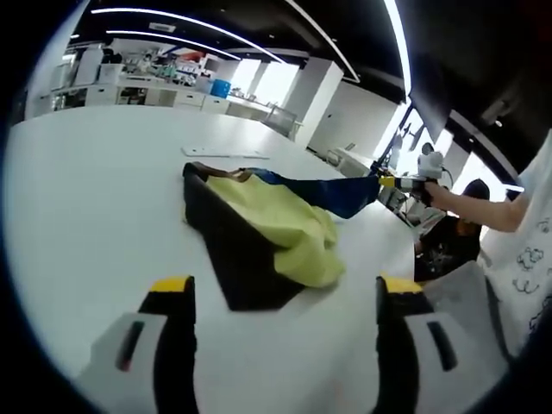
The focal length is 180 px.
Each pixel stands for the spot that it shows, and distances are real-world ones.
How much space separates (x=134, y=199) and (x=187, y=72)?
20.857 feet

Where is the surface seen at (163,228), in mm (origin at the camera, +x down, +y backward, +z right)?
(35, -195, -155)

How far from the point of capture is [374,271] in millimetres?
312

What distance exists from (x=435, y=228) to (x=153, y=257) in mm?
1274

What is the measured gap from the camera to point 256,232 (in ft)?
0.708

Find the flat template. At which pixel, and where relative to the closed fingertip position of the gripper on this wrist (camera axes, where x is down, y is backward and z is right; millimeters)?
(224, 155), offset (-175, -339, -158)

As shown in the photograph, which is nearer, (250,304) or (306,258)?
(250,304)

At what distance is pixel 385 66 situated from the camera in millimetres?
2641

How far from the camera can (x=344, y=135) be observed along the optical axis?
15.743 ft

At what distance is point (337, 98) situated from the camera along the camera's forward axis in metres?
4.688

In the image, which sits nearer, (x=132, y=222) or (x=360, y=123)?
(x=132, y=222)

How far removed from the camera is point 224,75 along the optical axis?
18.505 ft

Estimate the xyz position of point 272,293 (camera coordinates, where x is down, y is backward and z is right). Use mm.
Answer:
(104, -186, -13)

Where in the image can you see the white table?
(95, 198)

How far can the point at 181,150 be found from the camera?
0.388 m

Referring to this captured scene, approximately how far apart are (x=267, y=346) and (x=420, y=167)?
514 millimetres

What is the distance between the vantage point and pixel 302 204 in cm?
35.2

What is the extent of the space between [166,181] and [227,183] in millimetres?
115

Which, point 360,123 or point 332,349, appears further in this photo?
point 360,123
